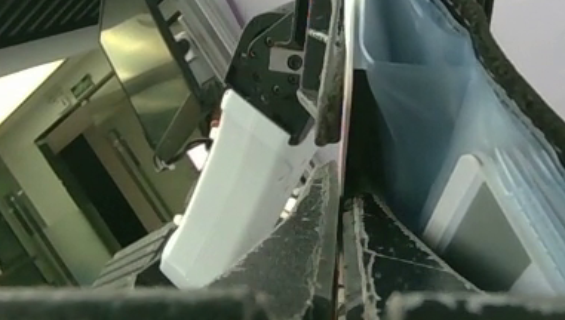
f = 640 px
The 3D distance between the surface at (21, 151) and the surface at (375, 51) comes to 5.53 meters.
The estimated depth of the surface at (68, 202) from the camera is 5.26 meters.
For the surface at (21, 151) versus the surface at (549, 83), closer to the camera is the surface at (549, 83).
